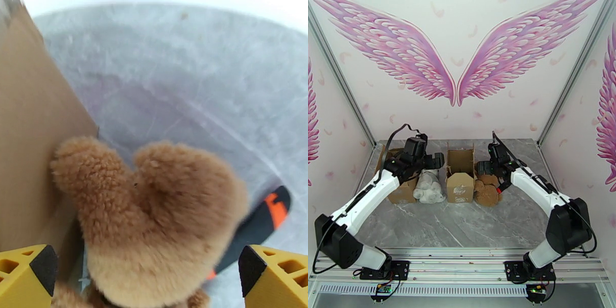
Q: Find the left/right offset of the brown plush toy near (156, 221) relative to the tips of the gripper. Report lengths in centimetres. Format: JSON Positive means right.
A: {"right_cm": 0.4}
